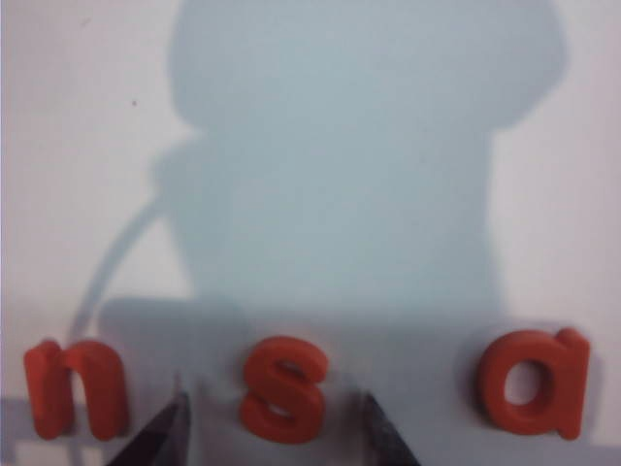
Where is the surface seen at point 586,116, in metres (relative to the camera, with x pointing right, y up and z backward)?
(0.054, 0.023, -0.088)

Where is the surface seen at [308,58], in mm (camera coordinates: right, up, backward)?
(-2, 36, -93)

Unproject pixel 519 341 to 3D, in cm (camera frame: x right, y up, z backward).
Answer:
(4.2, -2.3, -9.2)

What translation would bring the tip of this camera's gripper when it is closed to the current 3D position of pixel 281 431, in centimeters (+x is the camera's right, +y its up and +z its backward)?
(0.1, -0.8, -0.5)

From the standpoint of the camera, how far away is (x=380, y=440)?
0.081m

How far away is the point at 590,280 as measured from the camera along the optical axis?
9.3cm

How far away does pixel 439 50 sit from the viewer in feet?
0.294

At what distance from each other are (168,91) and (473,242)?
0.242ft

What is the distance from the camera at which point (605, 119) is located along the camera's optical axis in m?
0.088

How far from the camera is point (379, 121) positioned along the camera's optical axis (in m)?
0.093

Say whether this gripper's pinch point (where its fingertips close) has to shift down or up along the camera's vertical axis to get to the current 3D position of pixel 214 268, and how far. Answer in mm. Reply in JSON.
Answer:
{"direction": "up", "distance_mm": 29}

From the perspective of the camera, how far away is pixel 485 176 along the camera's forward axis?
0.092 meters

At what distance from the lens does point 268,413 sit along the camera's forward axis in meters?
0.103

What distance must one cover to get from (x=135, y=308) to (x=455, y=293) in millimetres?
74

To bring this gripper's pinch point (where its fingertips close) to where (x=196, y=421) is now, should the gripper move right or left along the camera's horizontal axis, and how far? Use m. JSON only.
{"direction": "left", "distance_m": 0.020}

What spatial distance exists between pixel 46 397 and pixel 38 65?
7.7 cm

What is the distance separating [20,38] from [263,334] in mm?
86

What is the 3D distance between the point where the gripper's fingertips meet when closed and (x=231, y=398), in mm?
15

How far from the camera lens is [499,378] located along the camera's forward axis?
9.4cm

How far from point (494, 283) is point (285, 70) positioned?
0.064 meters

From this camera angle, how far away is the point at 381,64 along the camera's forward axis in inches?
3.59

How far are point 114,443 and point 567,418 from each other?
105 mm
